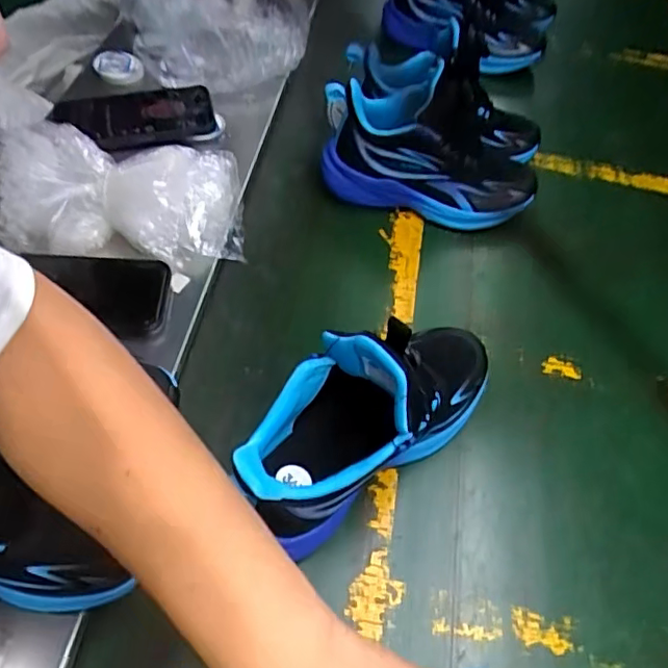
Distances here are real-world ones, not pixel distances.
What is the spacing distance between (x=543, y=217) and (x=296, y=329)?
32.8cm

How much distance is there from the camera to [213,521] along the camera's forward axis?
0.788ft

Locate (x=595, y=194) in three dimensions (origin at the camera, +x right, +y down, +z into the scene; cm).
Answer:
(31.5, -16.8, 71.6)

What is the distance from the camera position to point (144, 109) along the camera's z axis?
665mm

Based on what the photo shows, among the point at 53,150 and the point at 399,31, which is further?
the point at 399,31

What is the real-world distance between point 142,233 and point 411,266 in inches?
10.41

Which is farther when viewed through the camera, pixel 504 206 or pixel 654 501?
pixel 504 206

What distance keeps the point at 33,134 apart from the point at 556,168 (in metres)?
0.574

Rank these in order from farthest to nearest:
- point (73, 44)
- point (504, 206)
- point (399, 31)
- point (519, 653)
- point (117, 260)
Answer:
1. point (73, 44)
2. point (399, 31)
3. point (504, 206)
4. point (117, 260)
5. point (519, 653)

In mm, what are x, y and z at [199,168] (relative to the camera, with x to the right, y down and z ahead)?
(-129, -158, 568)

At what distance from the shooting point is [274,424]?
1.297 ft

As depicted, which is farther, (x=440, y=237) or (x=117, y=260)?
(x=440, y=237)

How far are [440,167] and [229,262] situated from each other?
23.0 centimetres

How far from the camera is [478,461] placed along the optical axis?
48.4 centimetres

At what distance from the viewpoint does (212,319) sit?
54.8 cm

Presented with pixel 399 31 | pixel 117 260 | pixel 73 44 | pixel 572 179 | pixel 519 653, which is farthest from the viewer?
pixel 73 44

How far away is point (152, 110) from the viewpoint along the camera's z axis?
2.172ft

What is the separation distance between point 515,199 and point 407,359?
1.110 feet

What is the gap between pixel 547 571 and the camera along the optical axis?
17.36 inches

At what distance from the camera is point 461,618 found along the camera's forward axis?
41.5 centimetres

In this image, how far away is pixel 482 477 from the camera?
1.572 ft

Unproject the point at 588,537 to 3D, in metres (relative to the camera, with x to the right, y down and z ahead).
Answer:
(0.197, 0.157, 0.461)

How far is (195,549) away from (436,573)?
0.254 m
